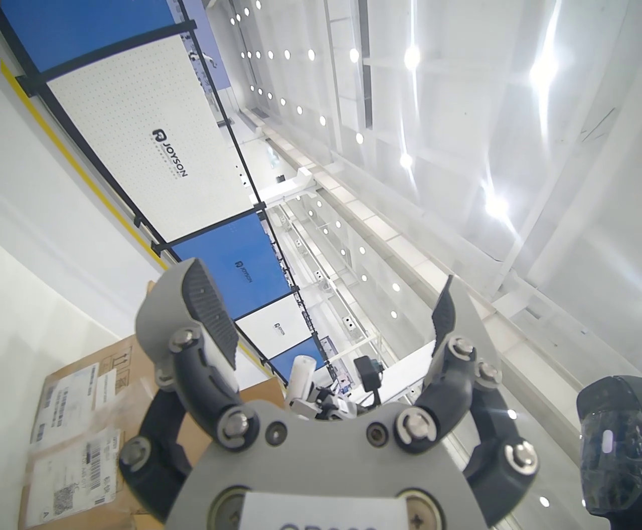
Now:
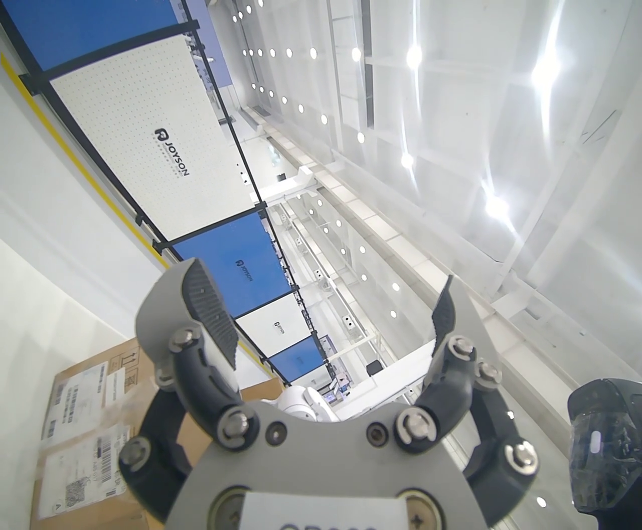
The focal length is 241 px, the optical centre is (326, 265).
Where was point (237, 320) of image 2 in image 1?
[237, 322]
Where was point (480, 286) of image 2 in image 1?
[480, 285]
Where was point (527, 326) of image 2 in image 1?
[528, 326]
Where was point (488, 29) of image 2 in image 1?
[486, 29]
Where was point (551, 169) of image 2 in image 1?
[551, 168]
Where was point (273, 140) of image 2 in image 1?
[271, 141]
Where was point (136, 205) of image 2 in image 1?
[134, 206]
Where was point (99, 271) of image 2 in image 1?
[97, 273]
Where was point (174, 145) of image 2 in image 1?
[172, 146]
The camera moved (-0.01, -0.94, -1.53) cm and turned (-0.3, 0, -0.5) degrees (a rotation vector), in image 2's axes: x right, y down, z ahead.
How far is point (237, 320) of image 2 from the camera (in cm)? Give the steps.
Match in image 1: (237, 322)
Lens distortion: small
With the camera's turn undone = (237, 322) rotated by (0.3, 0, 0.5) degrees = (237, 320)
Parallax in x = 237 - 237 = 0 px, too small to triangulate
Estimated depth ≈ 361.5 cm
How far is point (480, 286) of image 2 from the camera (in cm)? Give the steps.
Match in image 1: (480, 285)
Lens distortion: small
With the camera's turn undone = (480, 285) rotated by (0.3, 0, 0.5) degrees = (480, 285)
Parallax in y = 285 - 286 = -1 px, too small to triangulate
Estimated depth ≈ 547.4 cm
